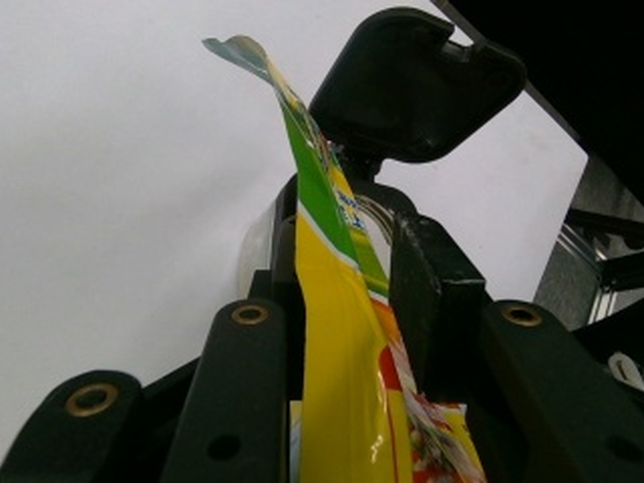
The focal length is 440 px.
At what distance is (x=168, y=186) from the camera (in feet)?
0.855

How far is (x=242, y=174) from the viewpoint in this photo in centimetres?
28.3

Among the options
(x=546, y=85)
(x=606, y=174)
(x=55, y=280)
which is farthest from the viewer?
(x=606, y=174)

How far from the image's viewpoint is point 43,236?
22.7cm

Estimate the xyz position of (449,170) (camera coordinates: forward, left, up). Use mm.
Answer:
(355, -103, 58)

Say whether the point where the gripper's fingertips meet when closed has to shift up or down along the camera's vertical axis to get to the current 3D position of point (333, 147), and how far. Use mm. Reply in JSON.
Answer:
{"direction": "up", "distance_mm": 47}

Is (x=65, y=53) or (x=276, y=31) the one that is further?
(x=276, y=31)

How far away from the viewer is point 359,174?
0.714 ft

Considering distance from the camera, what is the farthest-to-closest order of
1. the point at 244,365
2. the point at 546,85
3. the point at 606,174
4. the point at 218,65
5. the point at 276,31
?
the point at 606,174 → the point at 546,85 → the point at 276,31 → the point at 218,65 → the point at 244,365

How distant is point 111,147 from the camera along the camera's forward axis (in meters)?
0.253

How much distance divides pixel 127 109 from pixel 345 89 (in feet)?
0.510

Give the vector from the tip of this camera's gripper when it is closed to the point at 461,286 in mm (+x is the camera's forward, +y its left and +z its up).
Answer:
(-33, -17, -6)

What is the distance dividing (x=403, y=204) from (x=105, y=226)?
0.163 m

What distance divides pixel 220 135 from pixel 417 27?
0.542 ft

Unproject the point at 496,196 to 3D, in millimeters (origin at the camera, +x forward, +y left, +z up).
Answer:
(368, -146, 38)

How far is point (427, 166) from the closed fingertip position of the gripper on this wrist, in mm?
255

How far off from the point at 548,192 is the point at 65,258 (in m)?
0.382

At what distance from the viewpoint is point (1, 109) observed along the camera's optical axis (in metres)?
0.234

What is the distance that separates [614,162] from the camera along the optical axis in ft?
4.262

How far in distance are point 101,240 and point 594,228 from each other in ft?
4.836

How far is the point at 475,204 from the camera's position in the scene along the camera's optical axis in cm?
35.6

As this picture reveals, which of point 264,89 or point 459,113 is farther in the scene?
point 264,89

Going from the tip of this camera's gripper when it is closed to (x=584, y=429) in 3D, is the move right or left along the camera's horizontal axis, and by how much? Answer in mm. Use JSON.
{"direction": "right", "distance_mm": 24}

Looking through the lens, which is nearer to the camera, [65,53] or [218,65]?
[65,53]

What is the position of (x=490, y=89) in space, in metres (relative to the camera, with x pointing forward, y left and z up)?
(0.172, -0.066, 0.060)

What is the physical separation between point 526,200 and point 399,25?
27.9 cm

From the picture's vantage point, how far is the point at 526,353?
2.59 inches
